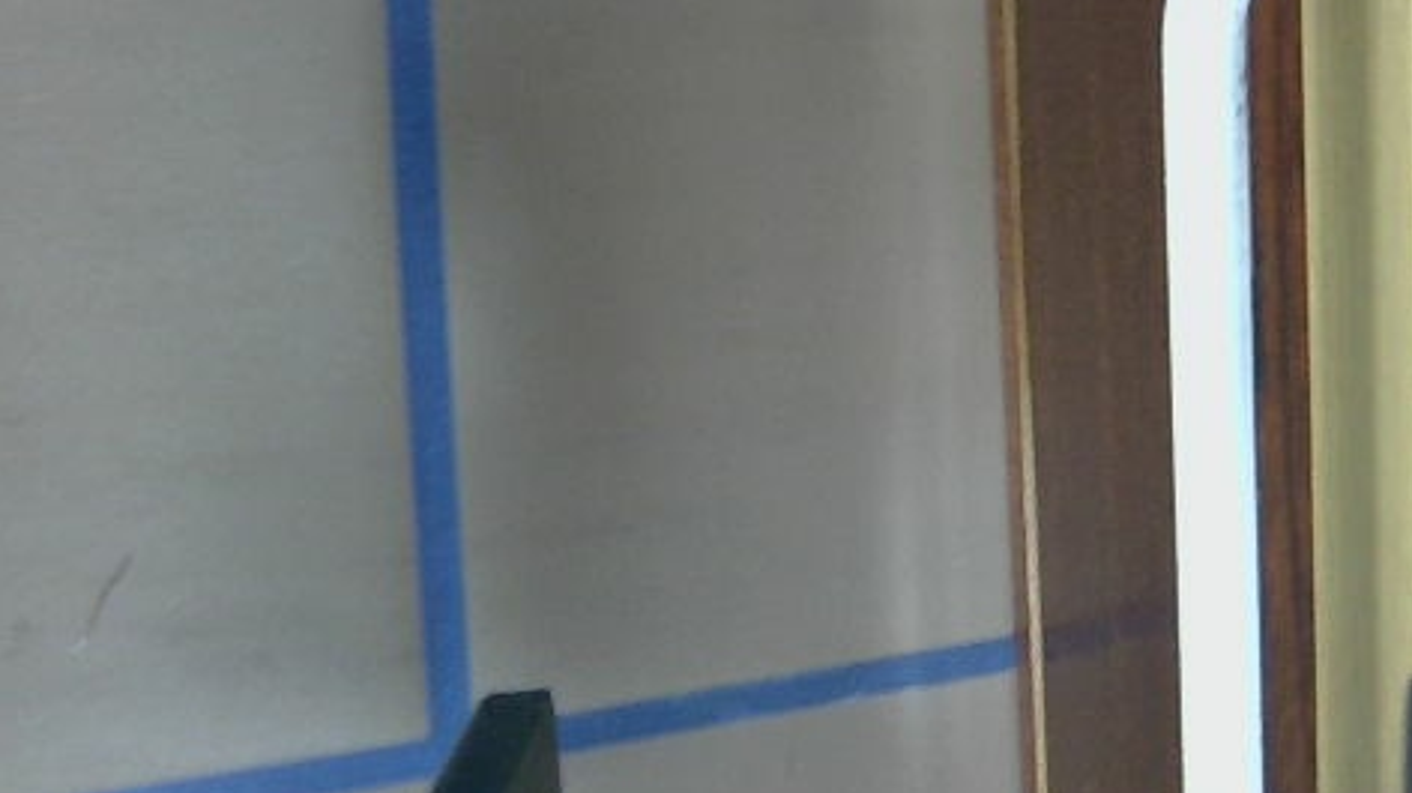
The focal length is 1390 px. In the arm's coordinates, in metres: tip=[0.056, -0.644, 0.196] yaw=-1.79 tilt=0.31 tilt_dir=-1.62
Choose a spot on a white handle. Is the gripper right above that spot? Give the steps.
White handle: at (1204, 16)
Going straight down, the gripper lands at: (686, 410)
Offset right in the image ~ 0.054 m
Offset up in the image ~ 0.084 m
Image right, in the arm's axes = (cos(yaw), sin(yaw)) = (cos(-1.79), sin(-1.79)) = (-0.217, -0.976)
Image up, in the arm's axes = (-sin(yaw), cos(yaw)) = (0.976, -0.217)
Move = offset right * image right + offset up * image up = 0.054 * (-0.217, -0.976) + 0.084 * (0.976, -0.217) = (0.070, -0.071) m
New position = tip + move = (0.056, -0.644) + (0.070, -0.071) = (0.126, -0.715) m
Distance to move = sqrt(0.070**2 + (-0.071)**2) = 0.100 m
Lined up (within 0.02 m)? 0.100 >= 0.02, so no
